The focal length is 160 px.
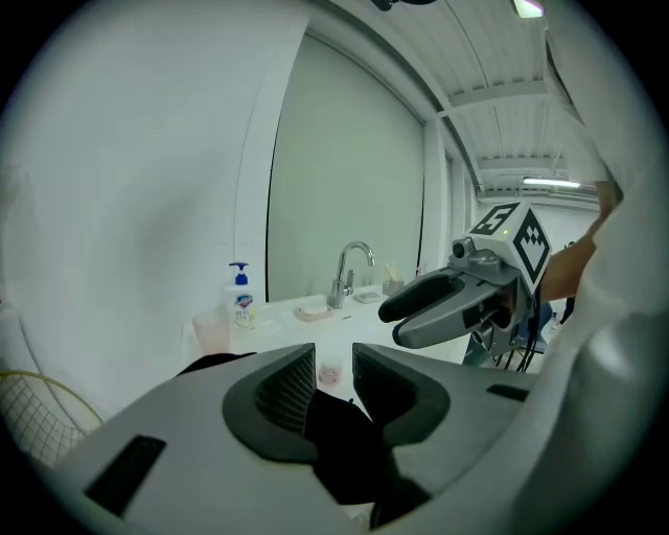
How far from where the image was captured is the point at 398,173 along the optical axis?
1141 mm

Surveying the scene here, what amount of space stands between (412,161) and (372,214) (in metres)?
0.893

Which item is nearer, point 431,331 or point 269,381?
point 269,381

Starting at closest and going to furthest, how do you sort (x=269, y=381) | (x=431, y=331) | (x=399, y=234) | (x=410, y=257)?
(x=269, y=381)
(x=431, y=331)
(x=399, y=234)
(x=410, y=257)

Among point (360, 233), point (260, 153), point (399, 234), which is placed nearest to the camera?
point (260, 153)

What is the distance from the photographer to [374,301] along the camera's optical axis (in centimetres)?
69.5

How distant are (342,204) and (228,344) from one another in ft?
2.602

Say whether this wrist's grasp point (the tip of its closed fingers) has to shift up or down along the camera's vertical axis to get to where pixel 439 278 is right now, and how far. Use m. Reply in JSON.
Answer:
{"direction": "up", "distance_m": 0.040}

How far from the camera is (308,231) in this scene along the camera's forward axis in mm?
730

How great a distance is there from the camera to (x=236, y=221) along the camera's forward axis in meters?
0.408

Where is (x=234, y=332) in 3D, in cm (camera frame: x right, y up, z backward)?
(-26.0, -17.2, -35.9)

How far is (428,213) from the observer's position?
1512mm

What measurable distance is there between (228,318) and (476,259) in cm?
43.3

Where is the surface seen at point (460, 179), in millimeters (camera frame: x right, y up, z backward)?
(2023, 1416, -1949)

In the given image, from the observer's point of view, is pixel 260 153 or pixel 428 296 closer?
pixel 428 296

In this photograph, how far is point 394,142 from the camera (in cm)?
107.5

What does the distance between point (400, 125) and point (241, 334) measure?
188.8 centimetres

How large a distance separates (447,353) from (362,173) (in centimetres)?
100.8

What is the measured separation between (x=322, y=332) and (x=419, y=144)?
204.3cm

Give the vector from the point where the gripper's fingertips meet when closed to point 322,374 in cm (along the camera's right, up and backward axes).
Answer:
(-3.7, -22.2, -25.1)

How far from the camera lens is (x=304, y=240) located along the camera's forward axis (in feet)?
2.365

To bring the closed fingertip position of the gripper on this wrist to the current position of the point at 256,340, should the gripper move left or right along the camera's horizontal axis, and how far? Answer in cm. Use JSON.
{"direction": "left", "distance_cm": 21.4}

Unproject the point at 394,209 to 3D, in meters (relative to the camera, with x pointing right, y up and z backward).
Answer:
(0.469, 0.450, -1.145)

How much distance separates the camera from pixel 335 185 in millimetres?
783

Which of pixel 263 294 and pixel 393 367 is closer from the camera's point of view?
pixel 393 367

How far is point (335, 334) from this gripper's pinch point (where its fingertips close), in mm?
463

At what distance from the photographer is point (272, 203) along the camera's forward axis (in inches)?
23.88
